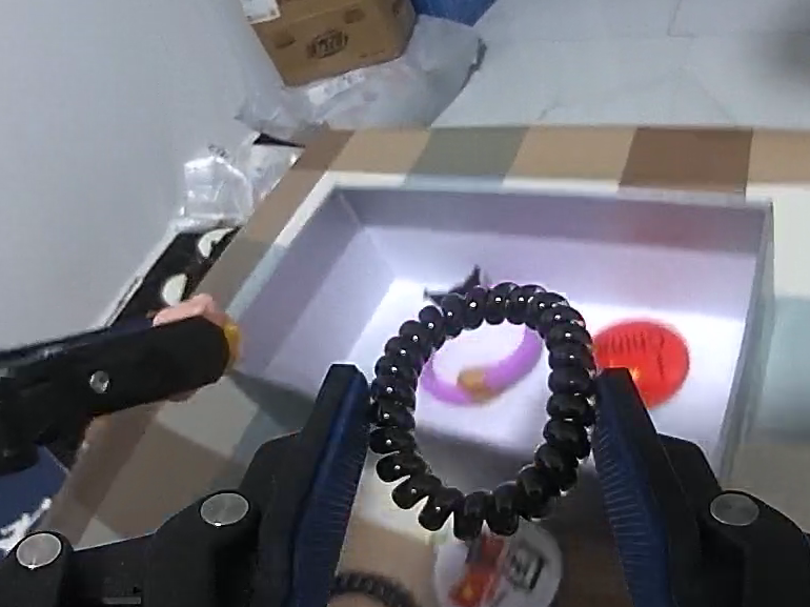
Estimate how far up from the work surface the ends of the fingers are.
9.5 cm
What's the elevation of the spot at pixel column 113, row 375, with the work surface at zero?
12.5 cm
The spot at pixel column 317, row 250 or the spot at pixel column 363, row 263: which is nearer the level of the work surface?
the spot at pixel column 363, row 263
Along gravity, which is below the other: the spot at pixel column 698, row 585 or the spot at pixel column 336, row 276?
the spot at pixel column 336, row 276
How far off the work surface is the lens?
20.3 cm
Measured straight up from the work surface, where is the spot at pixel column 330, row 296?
2.8 cm
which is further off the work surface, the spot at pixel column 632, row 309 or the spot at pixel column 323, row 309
the spot at pixel column 323, row 309
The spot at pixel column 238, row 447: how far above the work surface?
0.0 cm
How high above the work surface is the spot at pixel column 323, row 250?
4.5 cm
